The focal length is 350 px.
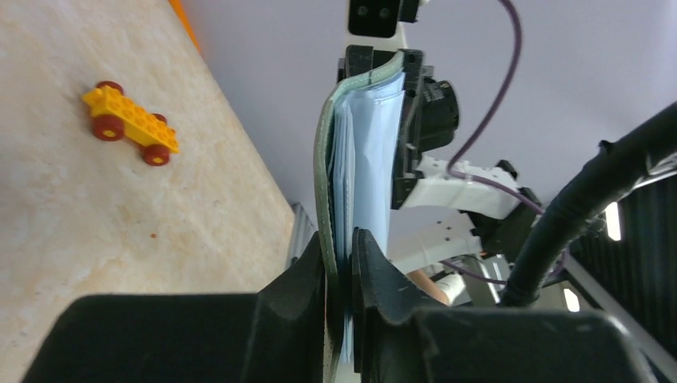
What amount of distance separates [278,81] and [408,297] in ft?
2.455

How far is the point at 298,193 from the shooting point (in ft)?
2.909

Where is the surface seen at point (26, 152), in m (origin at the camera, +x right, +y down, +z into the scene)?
(-0.255, -0.032, 0.273)

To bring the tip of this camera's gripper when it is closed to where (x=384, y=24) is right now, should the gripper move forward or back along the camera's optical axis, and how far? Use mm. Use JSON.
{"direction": "forward", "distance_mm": 135}

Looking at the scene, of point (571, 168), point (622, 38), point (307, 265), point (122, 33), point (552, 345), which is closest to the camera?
point (552, 345)

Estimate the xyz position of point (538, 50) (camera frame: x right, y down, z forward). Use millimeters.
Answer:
(412, -299, 725)

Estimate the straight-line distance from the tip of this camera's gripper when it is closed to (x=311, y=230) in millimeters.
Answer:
756

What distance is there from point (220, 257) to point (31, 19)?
1.053 feet

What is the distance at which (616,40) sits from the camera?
2.337 ft

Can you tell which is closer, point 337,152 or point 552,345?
point 552,345

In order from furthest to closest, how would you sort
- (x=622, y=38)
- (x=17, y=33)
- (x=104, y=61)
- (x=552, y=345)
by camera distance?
(x=622, y=38), (x=104, y=61), (x=17, y=33), (x=552, y=345)

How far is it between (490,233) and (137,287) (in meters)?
0.472

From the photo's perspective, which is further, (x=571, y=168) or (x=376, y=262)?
(x=571, y=168)

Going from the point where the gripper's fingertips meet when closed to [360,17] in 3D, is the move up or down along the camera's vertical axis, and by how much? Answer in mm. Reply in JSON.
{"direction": "up", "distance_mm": 162}

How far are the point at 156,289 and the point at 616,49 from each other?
0.942 metres

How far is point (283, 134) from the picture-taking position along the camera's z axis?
814 mm

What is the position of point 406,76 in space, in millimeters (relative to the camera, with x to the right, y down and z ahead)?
(48, -89, 267)

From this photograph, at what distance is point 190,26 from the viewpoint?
0.705 meters

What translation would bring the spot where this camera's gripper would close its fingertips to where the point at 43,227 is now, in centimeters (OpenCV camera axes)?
(-23.2, 0.8, 11.3)

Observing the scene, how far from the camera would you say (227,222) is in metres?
0.525

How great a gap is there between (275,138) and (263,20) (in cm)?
25.3

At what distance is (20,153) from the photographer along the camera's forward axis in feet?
0.879

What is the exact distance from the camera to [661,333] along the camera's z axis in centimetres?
262.7

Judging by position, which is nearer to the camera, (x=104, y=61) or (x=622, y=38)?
(x=104, y=61)

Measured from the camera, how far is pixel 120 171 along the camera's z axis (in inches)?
14.14

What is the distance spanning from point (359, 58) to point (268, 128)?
56.9cm

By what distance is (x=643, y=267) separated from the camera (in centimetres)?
273.0
